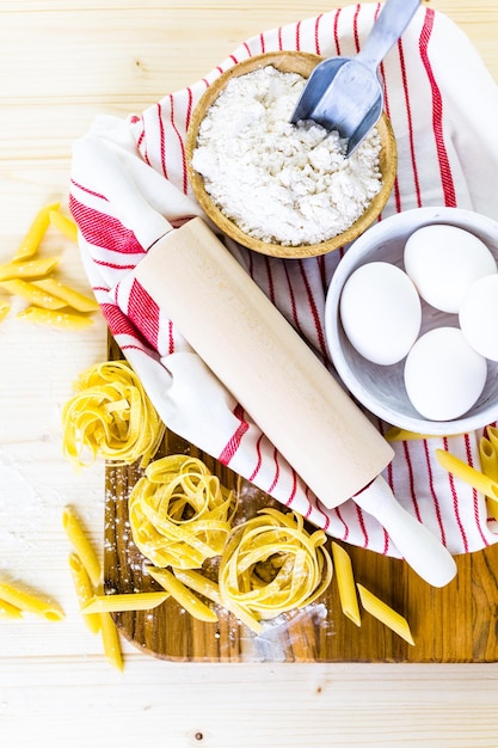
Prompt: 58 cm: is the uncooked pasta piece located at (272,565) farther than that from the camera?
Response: yes

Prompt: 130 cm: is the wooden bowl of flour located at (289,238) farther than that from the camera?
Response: no

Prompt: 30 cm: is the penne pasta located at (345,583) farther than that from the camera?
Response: yes

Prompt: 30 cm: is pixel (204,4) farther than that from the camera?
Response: yes

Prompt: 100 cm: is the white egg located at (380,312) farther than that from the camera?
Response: no

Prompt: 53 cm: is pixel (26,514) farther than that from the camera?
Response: yes

